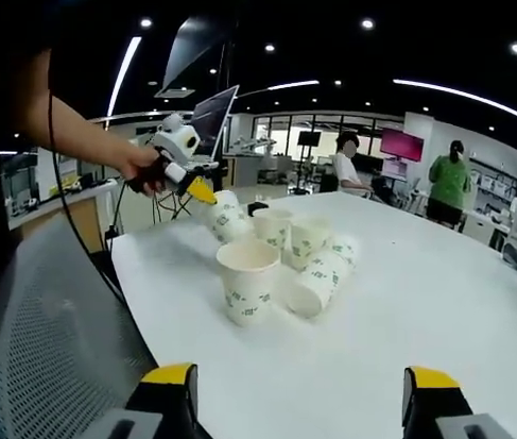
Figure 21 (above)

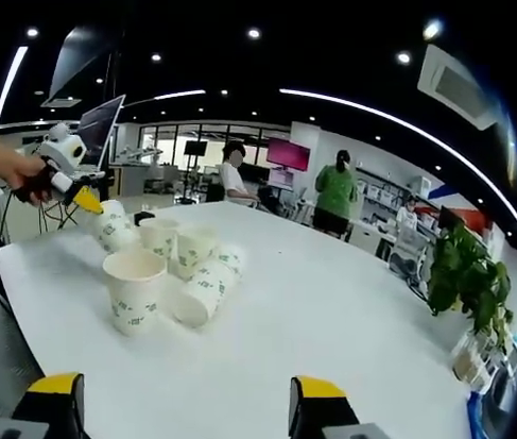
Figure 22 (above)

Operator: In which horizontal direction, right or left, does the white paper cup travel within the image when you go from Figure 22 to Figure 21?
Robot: right
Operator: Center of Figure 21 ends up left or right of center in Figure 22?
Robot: left
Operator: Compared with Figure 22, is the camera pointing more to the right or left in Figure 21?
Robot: left
